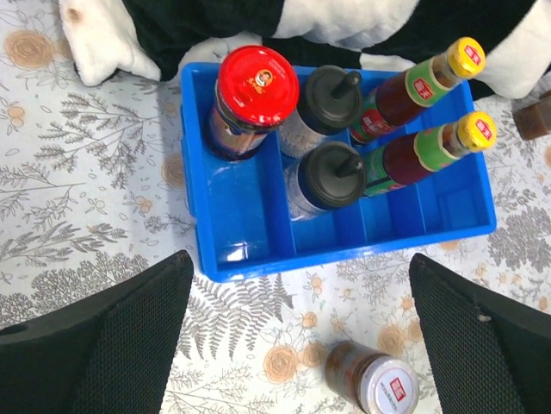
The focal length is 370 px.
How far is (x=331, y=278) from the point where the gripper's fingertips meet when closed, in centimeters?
30.6

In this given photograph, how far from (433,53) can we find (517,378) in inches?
19.43

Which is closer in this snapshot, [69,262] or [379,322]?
[69,262]

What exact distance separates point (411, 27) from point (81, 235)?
0.42m

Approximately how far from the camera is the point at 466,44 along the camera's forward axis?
297 millimetres

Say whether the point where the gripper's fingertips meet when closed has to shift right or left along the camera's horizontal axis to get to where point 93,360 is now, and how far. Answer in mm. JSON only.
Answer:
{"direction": "left", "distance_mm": 50}

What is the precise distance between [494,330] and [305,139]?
0.32 metres

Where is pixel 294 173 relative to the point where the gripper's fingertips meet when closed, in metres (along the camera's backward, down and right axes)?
(-0.209, -0.052, 0.008)

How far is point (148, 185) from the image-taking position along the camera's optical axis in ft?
1.30

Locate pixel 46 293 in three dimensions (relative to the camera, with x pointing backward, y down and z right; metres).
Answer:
(-0.356, 0.080, -0.209)

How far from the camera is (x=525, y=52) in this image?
0.45 metres

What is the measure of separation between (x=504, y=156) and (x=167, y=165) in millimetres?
510

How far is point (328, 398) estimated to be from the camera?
0.42m

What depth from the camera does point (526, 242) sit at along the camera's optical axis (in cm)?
55.1

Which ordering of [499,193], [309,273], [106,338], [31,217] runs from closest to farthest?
[106,338]
[31,217]
[309,273]
[499,193]

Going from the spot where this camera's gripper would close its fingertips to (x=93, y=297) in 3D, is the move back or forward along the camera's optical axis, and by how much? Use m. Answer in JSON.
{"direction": "back", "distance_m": 0.052}

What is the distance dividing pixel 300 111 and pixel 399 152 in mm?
106

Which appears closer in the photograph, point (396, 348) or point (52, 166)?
point (52, 166)

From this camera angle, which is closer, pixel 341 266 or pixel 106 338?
pixel 106 338

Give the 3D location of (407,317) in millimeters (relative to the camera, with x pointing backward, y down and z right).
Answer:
(-466, 144, 172)

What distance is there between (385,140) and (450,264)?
19.8 centimetres

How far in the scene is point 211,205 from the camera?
1.342ft

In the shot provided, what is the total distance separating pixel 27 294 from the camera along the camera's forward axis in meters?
0.35

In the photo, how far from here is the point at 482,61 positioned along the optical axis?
0.990ft

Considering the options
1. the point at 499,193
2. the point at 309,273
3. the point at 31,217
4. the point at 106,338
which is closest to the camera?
the point at 106,338

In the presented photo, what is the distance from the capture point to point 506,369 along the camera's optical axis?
2.89 inches

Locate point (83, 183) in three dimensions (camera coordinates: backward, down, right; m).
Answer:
(-0.379, -0.023, -0.187)
